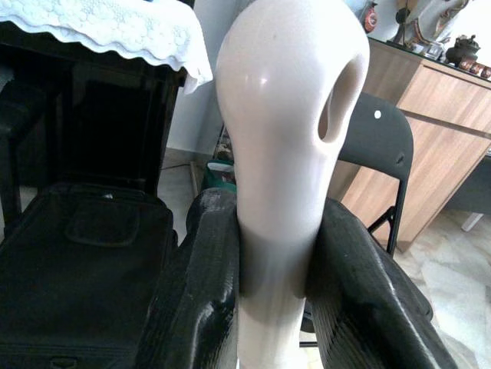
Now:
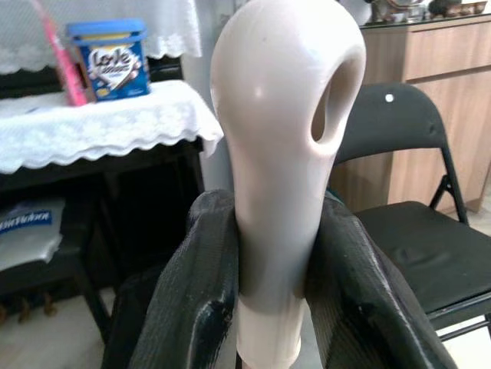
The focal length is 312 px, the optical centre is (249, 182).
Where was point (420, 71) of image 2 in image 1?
[414, 105]
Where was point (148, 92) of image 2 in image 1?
[151, 0]
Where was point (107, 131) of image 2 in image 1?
[87, 17]
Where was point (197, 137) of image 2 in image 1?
[181, 68]
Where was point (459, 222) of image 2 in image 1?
[387, 252]
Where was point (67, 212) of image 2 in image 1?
[11, 88]
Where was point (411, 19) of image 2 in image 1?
[428, 55]
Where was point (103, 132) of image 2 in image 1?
[83, 17]
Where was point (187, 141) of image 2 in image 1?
[170, 69]
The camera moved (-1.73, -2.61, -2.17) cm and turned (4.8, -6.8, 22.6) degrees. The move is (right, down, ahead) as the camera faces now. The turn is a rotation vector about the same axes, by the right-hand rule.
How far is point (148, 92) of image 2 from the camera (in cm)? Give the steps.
Same point in image 1: (151, 0)
Lens distortion: small
Without the rotation = (151, 0) rotated by (-4.8, 6.8, -22.6) degrees = (140, 79)
Disparity in y = 79 - 92 = -13 px
Pixels from centre = 79 - 182 = -103 px
Depth = (focal length * move down - pixels from centre * move ahead) / disparity = (312 * (-2.61) - (-103) * (-2.17)) / (-13) = (-814.32 - 223.51) / (-13) = -1037.83 / (-13) = 79.8 cm
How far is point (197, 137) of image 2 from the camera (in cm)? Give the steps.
Same point in image 1: (181, 68)
Lens distortion: small
Without the rotation = (181, 68) rotated by (-4.8, 6.8, -22.6) degrees = (188, 125)
Disparity in y = 125 - 137 = -12 px
Pixels from centre = 125 - 182 = -57 px
Depth = (focal length * move down - pixels from centre * move ahead) / disparity = (312 * (-2.61) - (-57) * (-2.17)) / (-12) = (-814.32 - 123.69) / (-12) = -938.01 / (-12) = 78.2 cm
